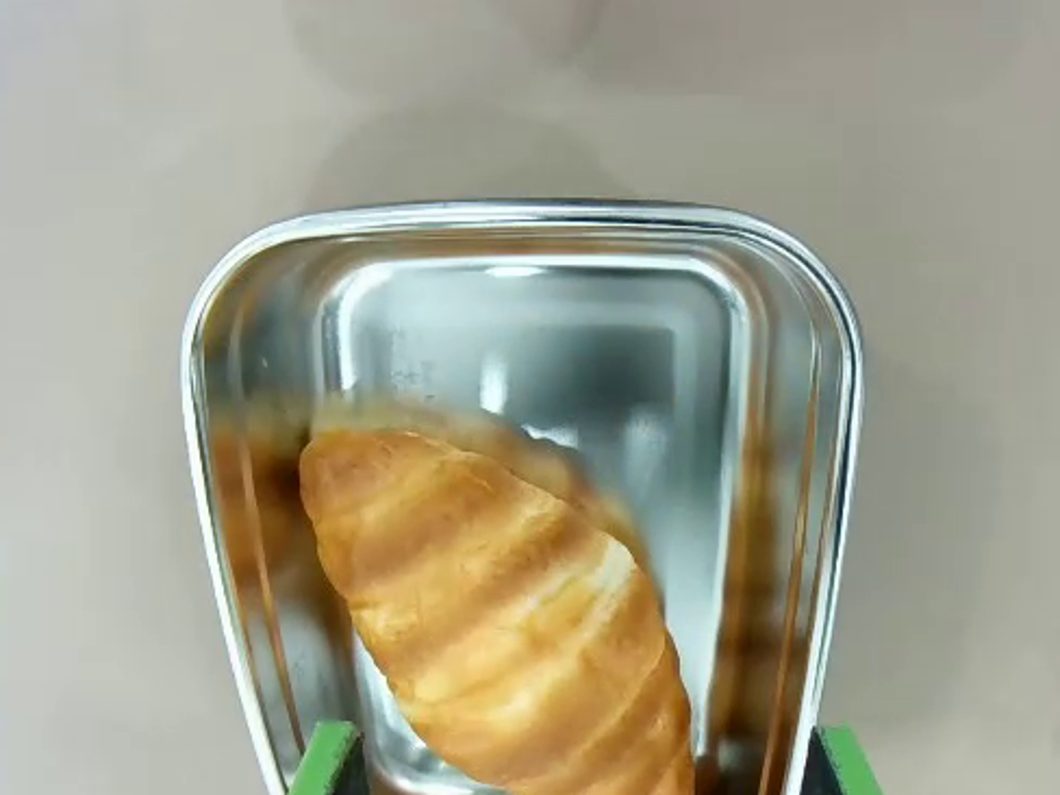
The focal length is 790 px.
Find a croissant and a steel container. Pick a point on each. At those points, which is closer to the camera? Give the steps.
Croissant: pixel (502, 626), depth ≈ 17.4 cm
Steel container: pixel (839, 385), depth ≈ 13.5 cm
Comparison: 13.5 < 17.4
Closer: steel container
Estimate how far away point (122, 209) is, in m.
0.175
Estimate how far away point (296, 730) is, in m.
0.183
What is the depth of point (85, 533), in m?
0.213
